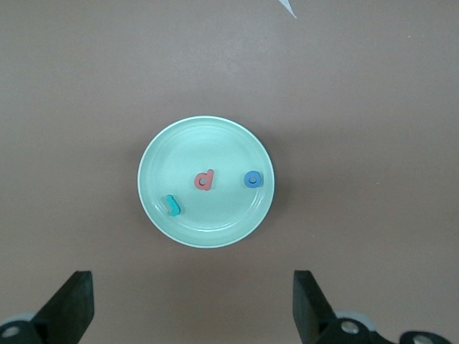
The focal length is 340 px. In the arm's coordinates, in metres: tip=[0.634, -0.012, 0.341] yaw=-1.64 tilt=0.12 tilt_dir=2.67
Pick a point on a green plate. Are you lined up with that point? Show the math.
Green plate: pixel (198, 216)
Where the gripper would land: (219, 145)
Gap right in the image ≈ -0.034 m
Gap up in the image ≈ -0.108 m
Image right, in the arm's axes = (cos(yaw), sin(yaw)) = (cos(-1.64), sin(-1.64)) = (-0.069, -0.998)
Image up, in the arm's axes = (-sin(yaw), cos(yaw)) = (0.998, -0.069)
Move = gap right · image right + gap up · image up = -0.034 · (-0.069, -0.998) + (-0.108) · (0.998, -0.069) = (-0.105, 0.041) m
New position = tip + move = (0.634, -0.012) + (-0.105, 0.041) = (0.529, 0.029) m
Distance to move = √((-0.105)² + 0.041²) = 0.113 m
Lined up (within 0.02 m)? 0.113 ≥ 0.02, so no
